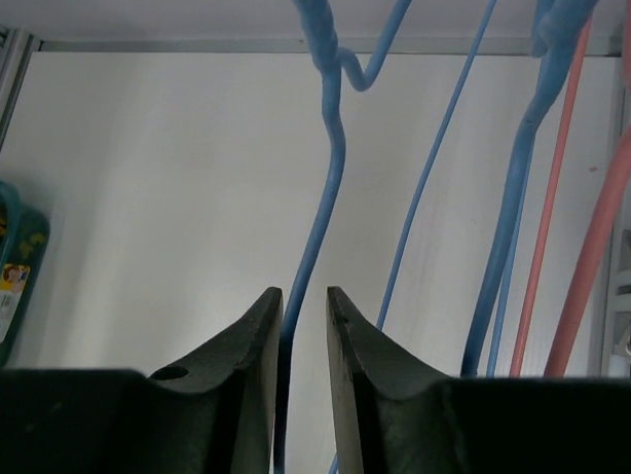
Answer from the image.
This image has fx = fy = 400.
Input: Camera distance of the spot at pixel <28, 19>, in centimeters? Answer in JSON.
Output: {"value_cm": 71.2}
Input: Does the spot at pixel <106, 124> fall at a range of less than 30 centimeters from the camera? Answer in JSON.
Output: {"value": false}
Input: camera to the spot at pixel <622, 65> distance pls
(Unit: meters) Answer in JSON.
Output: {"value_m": 0.443}
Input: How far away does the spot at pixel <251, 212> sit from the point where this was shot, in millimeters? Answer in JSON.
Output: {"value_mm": 560}
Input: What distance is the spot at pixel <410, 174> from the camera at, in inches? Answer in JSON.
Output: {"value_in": 19.7}
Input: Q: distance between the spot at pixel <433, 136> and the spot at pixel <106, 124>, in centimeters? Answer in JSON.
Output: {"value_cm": 53.6}
